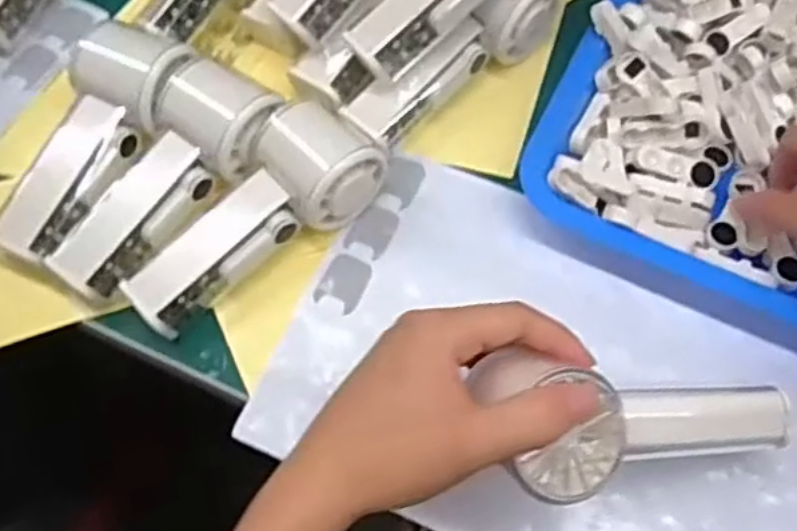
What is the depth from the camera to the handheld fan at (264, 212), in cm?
45.2
